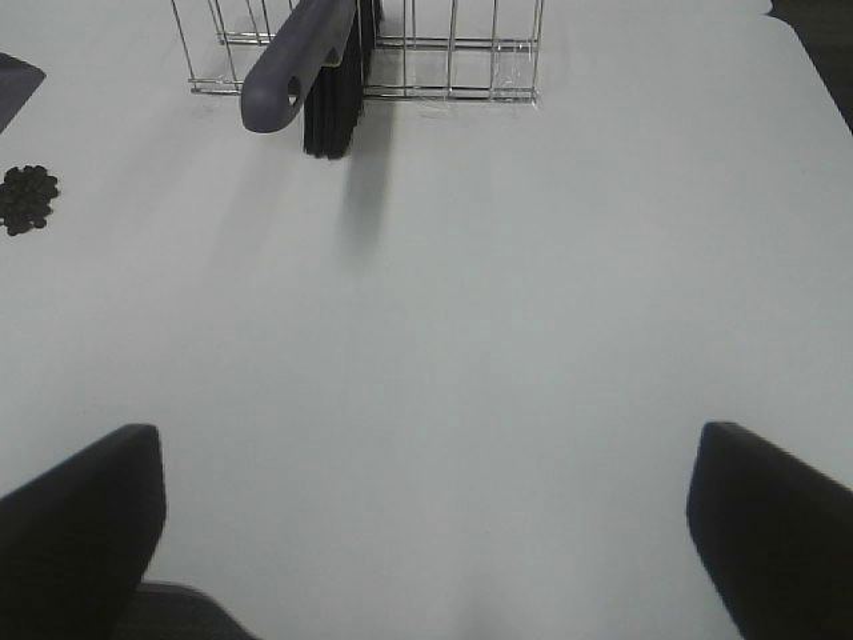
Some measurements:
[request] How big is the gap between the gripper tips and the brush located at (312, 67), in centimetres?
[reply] 31.4 centimetres in a straight line.
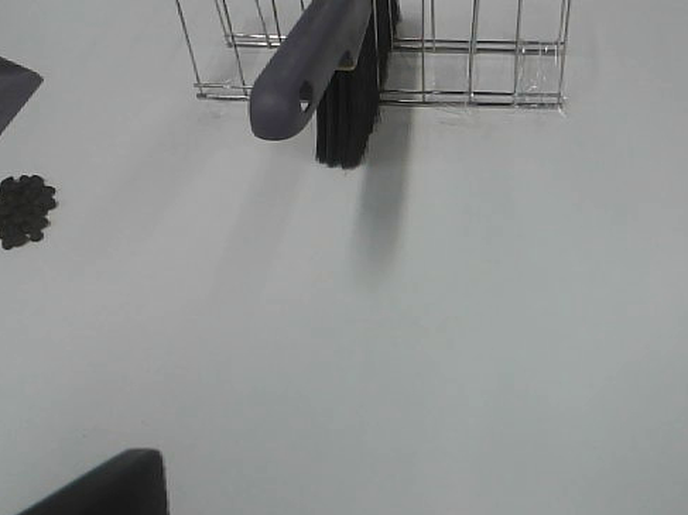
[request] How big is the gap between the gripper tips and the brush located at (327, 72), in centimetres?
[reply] 31.5 centimetres in a straight line.
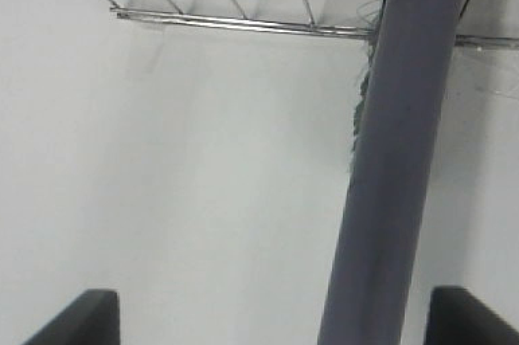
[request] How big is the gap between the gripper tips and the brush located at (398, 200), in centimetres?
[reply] 12.3 centimetres in a straight line.
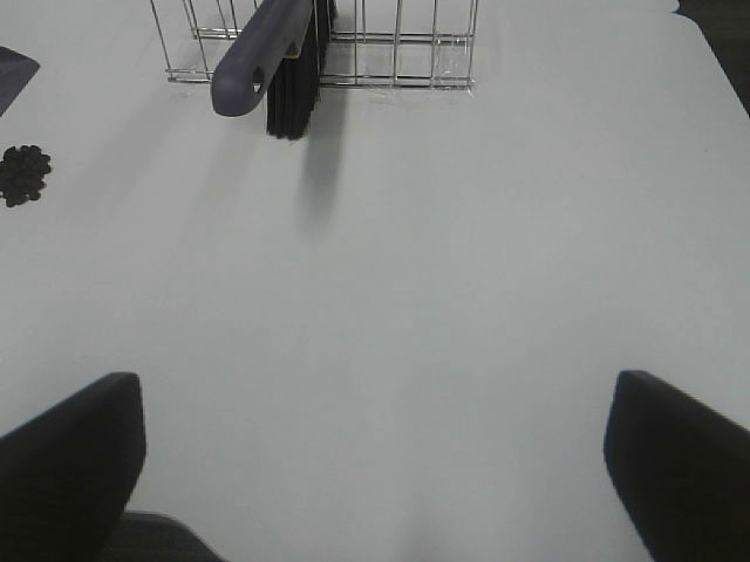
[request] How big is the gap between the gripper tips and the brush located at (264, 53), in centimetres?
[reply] 30.3 centimetres in a straight line.
